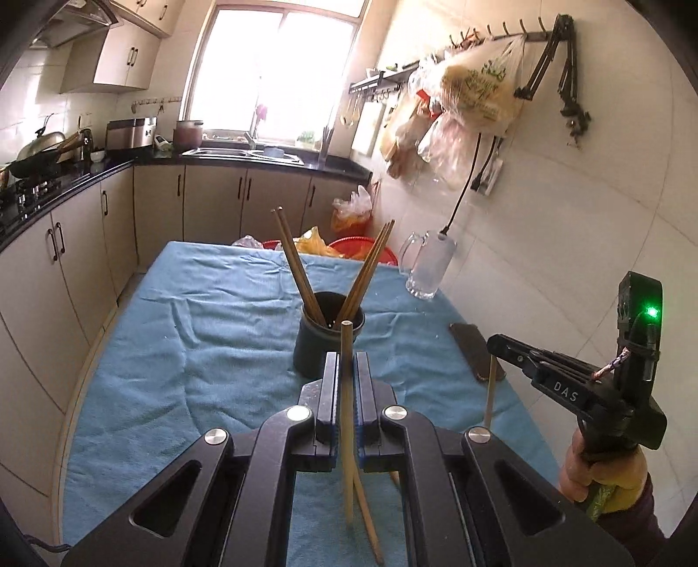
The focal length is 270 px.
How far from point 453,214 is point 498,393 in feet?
1.906

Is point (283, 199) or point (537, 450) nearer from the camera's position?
point (537, 450)

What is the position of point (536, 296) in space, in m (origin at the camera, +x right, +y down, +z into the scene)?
(0.446, 0.013, 0.519)

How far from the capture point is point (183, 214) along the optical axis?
1331 mm

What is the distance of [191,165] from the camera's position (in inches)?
46.55

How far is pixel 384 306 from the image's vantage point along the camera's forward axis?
56.7cm

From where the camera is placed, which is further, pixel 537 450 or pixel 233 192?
pixel 233 192

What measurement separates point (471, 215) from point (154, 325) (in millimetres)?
842

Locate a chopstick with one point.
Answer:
(347,419)

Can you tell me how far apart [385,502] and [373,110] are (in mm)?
1839

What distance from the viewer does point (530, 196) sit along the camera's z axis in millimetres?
527

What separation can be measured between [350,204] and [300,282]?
3.730 feet

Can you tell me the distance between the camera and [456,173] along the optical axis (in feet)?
2.410

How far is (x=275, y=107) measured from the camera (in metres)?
1.625

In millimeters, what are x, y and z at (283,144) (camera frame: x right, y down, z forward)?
(-481, -1113, 1783)

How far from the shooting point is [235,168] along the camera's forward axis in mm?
1271

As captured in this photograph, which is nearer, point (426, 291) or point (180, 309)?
point (180, 309)

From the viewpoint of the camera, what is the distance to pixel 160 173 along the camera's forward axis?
1142 millimetres

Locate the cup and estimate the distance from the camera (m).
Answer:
(327, 340), 0.317 m

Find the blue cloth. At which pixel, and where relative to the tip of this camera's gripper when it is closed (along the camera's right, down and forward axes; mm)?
(196, 327), offset (-235, 23, 240)
